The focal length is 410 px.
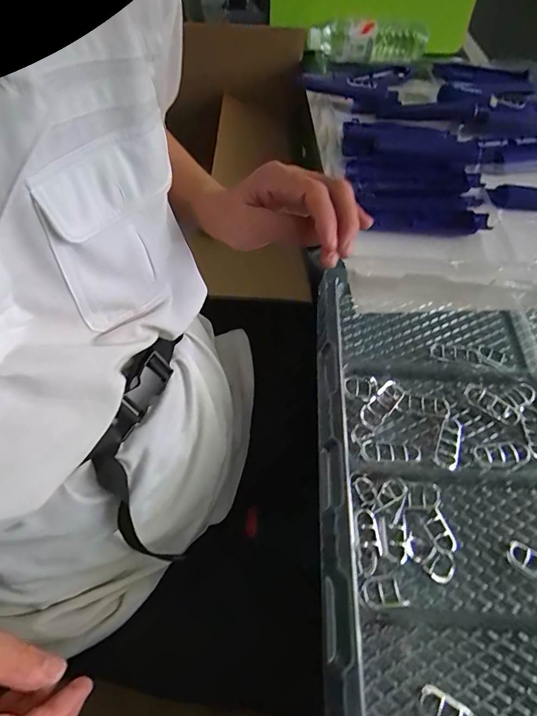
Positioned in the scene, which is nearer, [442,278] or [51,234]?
[51,234]

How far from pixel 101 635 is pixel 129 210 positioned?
0.386 m

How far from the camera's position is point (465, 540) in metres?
0.340

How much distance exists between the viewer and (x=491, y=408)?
39.8 centimetres

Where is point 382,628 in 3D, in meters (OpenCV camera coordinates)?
(0.083, 0.196, 0.295)

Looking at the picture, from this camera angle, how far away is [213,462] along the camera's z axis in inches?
15.85

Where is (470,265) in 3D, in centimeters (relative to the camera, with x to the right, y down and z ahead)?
(24.6, -11.3, 49.7)

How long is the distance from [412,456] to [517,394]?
0.434ft

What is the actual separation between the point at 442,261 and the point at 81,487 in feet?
1.549

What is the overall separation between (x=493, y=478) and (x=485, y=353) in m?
0.137

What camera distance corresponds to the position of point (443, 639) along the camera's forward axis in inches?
11.65

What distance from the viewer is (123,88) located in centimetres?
25.0

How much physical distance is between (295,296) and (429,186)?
0.265 meters

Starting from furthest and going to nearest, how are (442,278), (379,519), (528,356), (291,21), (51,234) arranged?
(291,21) > (442,278) > (528,356) > (379,519) > (51,234)

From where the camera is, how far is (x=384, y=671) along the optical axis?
28.5 cm

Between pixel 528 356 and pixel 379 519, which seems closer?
pixel 379 519

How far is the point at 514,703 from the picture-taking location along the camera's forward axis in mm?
280

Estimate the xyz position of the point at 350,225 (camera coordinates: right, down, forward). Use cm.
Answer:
(6.4, -10.3, 31.6)

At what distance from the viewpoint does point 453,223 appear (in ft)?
1.846

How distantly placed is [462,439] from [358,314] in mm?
165

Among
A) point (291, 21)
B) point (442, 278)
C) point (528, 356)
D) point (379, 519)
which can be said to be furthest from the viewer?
point (291, 21)

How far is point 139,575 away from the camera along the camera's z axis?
387 millimetres

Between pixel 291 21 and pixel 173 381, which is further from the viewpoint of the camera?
pixel 291 21
